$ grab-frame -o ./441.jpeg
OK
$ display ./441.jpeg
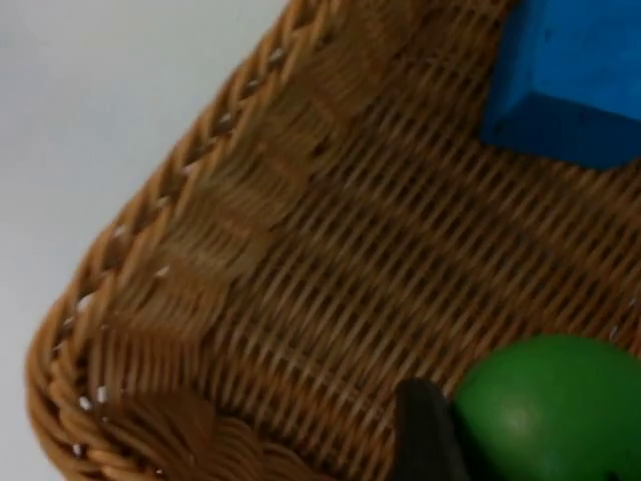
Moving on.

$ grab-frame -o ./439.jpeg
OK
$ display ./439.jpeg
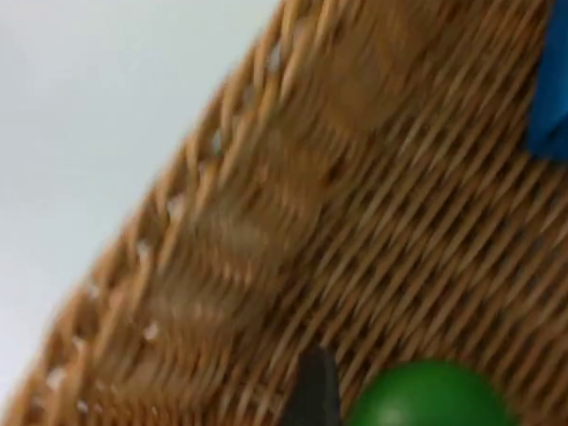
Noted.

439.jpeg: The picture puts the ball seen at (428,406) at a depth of 14 cm.
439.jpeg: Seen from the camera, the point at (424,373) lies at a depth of 15 cm.
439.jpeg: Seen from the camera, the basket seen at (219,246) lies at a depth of 15 cm.
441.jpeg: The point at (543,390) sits 9 cm from the camera.
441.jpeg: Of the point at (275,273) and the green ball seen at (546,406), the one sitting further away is the point at (275,273).
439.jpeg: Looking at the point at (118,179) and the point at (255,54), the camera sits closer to the point at (255,54).
